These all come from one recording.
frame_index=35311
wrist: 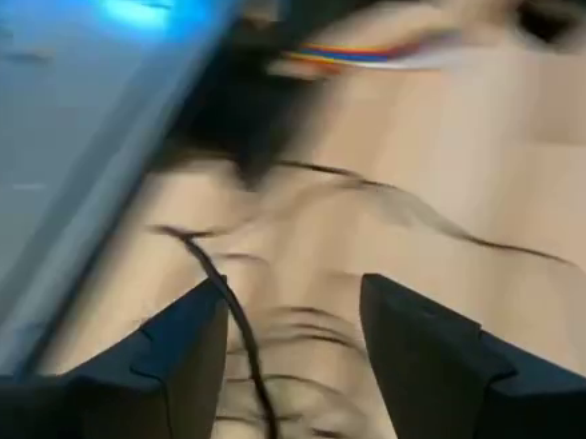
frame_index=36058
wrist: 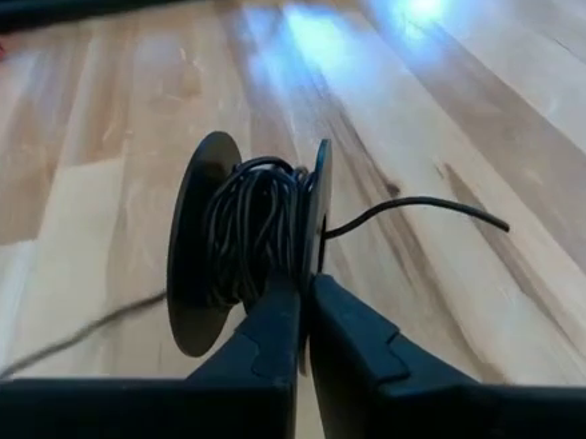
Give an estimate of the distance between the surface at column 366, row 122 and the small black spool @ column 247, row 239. About 15.1 cm.
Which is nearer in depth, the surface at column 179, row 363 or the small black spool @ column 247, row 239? The small black spool @ column 247, row 239.
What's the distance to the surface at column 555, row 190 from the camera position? About 20.2 cm.
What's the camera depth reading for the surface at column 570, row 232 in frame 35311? About 30.4 cm.
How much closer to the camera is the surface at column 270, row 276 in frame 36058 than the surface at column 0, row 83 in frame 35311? 225.7 cm.
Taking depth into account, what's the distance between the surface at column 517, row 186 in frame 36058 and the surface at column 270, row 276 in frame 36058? About 14.8 cm.
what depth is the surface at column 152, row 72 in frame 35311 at About 200.5 cm.
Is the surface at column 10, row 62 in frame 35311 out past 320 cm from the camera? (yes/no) No.
